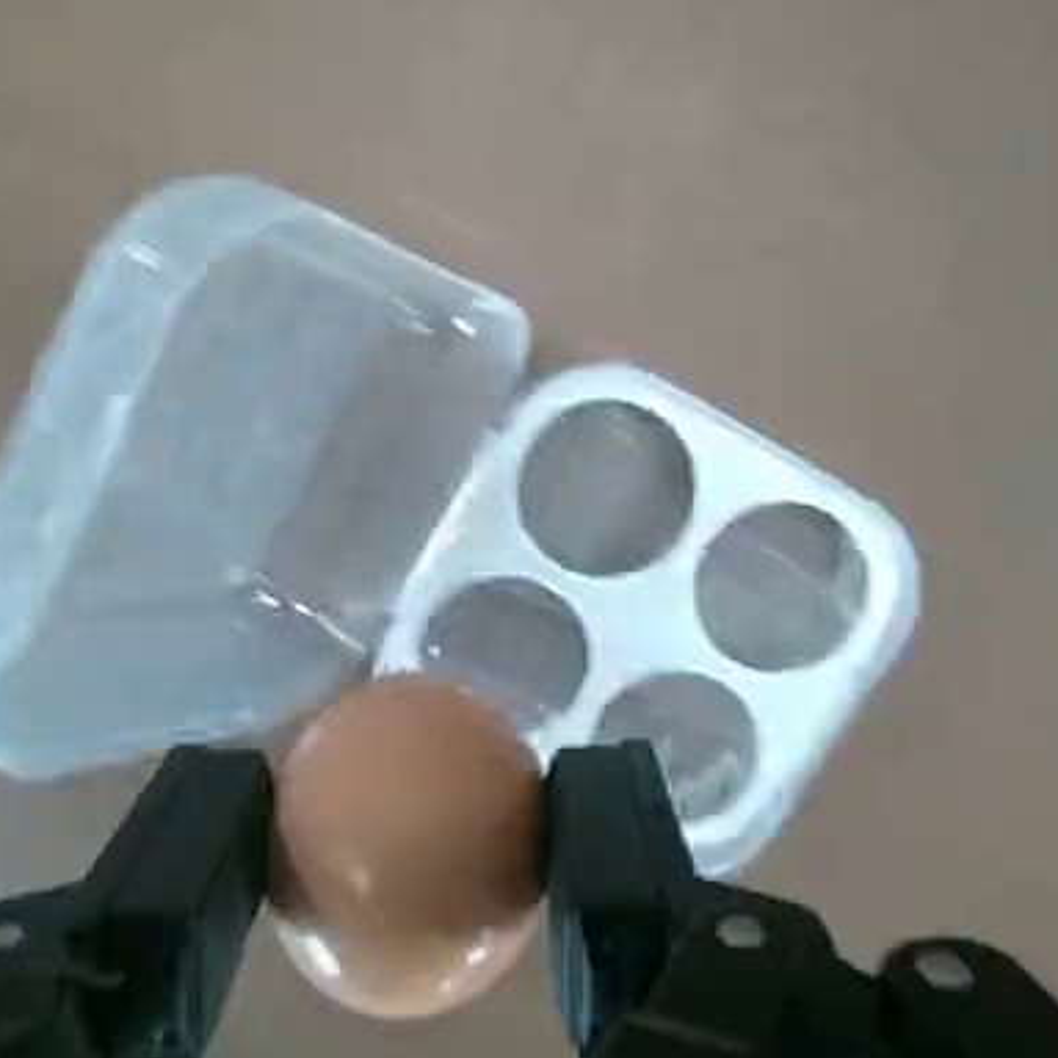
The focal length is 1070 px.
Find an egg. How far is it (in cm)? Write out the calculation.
Position in the image: (407, 860)
Edges: (407, 678), (407, 1017)
Size in the image = 1017 − 678 = 339 px
Actual size ≈ 3.9 cm
Distance = focal length × actual size ÷ size in the image = 1070 × 3.9 ÷ 339 = 12.3 cm
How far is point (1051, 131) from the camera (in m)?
0.255
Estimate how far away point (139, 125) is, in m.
0.255
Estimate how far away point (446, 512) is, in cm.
23.9
